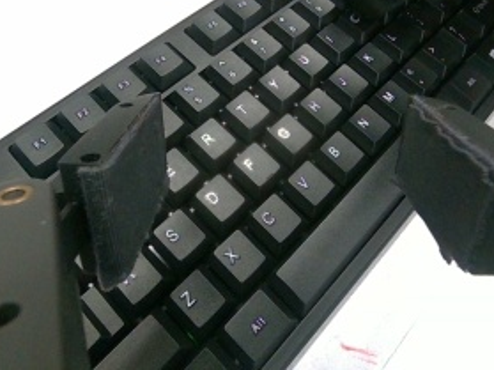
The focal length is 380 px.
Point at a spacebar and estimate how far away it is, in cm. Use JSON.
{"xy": [312, 268], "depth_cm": 13.1}
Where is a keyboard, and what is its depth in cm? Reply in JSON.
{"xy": [284, 77], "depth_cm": 16.2}
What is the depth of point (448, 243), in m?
0.086
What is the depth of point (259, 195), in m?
0.141
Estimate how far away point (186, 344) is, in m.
0.118
